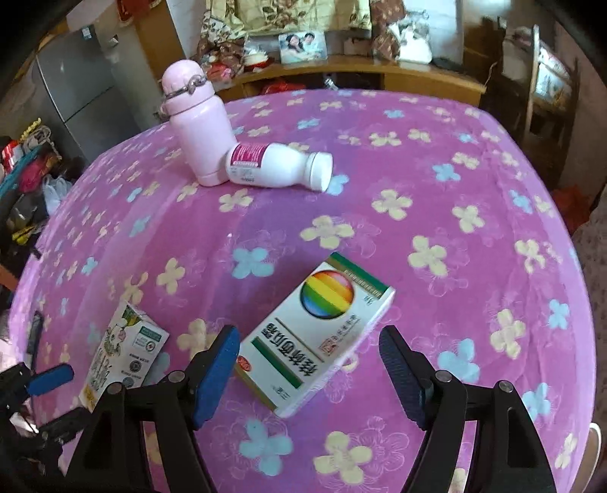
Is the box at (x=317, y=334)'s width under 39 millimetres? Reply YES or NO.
NO
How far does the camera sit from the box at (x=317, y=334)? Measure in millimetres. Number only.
132
